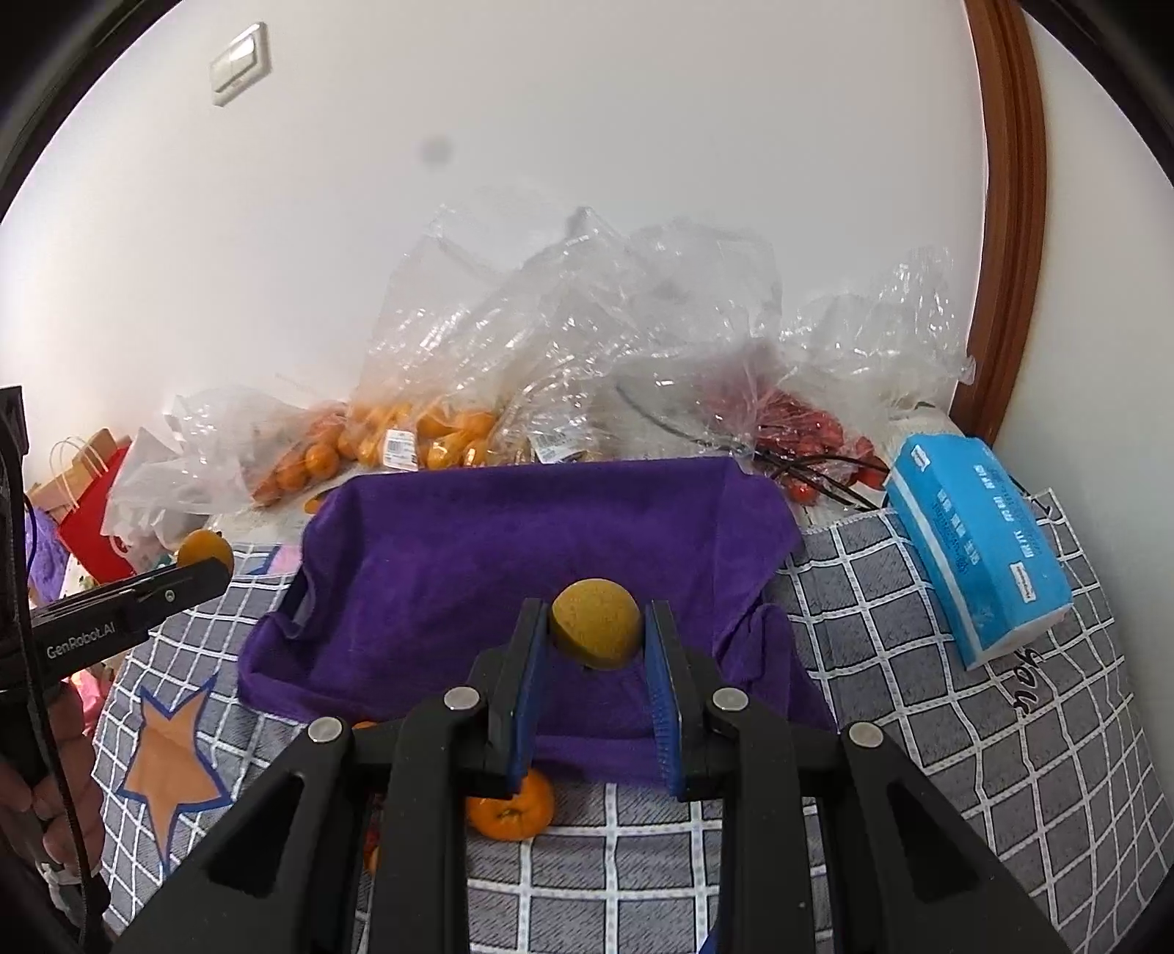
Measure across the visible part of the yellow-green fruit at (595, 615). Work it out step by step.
Physical size ≈ 2.4 cm
Endpoints: (593, 579), (599, 668)
Apparent size = √((599 − 593)² + (668 − 579)²) = 89 px
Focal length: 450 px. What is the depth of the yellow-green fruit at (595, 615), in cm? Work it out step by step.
Depth = focal length × physical size / apparent size = 450 × 2.4 / 89 = 12.1 cm
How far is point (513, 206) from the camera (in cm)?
34.4
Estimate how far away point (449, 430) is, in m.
0.396
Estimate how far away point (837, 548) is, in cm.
28.0
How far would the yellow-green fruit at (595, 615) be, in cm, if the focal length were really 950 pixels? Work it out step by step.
Depth = focal length × physical size / apparent size = 950 × 2.4 / 89 = 25.6 cm
